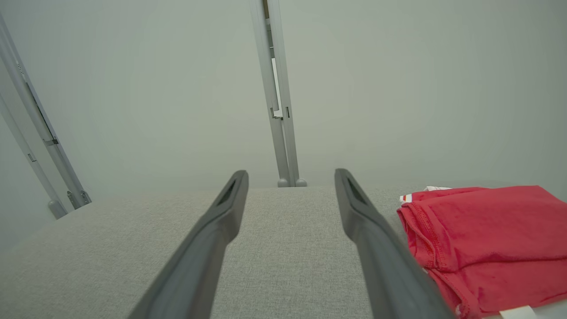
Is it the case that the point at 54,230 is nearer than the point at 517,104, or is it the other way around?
the point at 54,230

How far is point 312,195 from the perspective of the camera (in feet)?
1.47

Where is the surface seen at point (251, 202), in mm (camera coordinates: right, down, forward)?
(-63, 90, 443)

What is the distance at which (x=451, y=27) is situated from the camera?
0.55 m

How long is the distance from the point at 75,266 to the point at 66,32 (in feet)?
2.86

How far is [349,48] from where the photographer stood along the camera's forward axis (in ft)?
2.01

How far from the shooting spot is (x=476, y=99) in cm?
59.9

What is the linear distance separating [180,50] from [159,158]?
16.84 inches

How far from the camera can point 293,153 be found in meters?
0.76

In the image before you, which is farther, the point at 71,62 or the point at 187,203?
the point at 71,62

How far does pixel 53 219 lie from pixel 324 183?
1185mm

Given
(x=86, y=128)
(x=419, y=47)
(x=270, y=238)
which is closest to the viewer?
(x=270, y=238)

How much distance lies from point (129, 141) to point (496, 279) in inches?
42.61

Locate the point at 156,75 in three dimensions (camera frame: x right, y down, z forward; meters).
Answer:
(-0.440, -0.286, 0.752)

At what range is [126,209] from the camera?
50.1 centimetres

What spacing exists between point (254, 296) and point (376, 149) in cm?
59.3

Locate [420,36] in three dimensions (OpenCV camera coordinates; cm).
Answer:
(36.6, -32.4, 57.0)

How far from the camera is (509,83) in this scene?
0.57 meters

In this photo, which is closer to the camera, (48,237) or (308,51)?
(48,237)

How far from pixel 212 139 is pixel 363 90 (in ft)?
1.76

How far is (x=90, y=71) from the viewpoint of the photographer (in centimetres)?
78.5

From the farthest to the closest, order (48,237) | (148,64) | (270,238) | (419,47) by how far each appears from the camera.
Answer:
(148,64), (419,47), (48,237), (270,238)

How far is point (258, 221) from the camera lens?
0.38 metres
